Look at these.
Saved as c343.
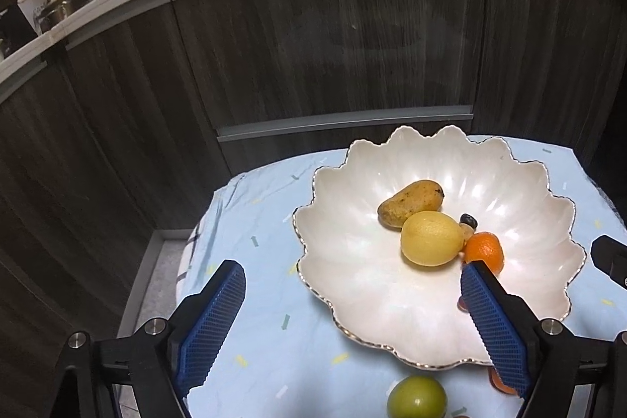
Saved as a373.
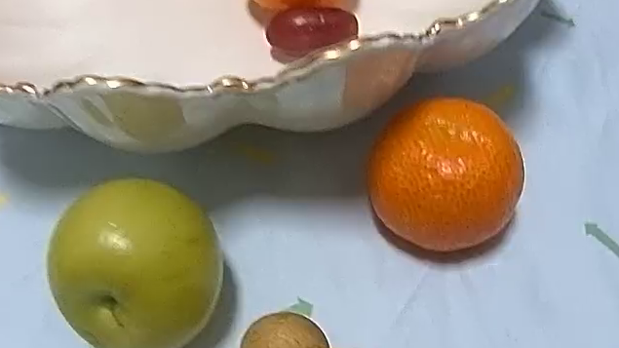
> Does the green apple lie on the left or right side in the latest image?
left
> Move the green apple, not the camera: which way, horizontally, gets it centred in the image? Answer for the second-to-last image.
left
